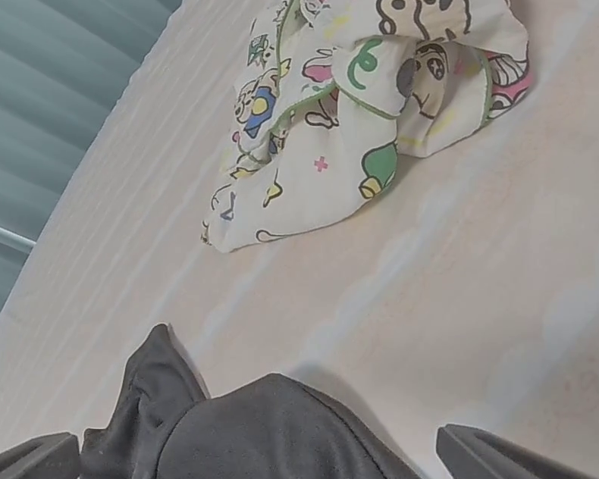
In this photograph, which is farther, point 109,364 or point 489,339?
point 109,364

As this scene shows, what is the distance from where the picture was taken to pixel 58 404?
41.5 centimetres

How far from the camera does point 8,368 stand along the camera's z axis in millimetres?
729

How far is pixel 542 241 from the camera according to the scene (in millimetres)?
140

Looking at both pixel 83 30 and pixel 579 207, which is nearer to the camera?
pixel 579 207

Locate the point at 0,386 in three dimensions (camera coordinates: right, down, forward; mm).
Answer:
(-696, 351, 730)

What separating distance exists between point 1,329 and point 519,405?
136.2cm

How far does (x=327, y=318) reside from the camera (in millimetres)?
196

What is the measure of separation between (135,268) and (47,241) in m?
0.746

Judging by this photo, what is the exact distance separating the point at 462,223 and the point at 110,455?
28.5cm

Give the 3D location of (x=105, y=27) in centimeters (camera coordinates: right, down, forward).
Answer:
(-63.7, -72.4, 112.8)

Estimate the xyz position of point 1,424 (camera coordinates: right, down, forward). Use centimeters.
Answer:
(-59.3, 38.0, 61.0)

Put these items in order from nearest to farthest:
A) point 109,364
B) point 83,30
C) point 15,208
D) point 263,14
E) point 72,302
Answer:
point 109,364
point 263,14
point 72,302
point 83,30
point 15,208

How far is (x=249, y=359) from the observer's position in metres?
0.221

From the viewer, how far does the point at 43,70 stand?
3.609 ft

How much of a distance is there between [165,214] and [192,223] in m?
0.069

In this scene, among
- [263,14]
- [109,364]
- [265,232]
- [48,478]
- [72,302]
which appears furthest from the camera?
[72,302]

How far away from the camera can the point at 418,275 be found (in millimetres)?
172

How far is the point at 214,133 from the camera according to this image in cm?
38.6

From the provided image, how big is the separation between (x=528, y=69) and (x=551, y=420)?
5.51 inches

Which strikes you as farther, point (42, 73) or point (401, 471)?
point (42, 73)

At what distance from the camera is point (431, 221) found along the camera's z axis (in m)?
0.178

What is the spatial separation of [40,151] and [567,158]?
154.3 cm
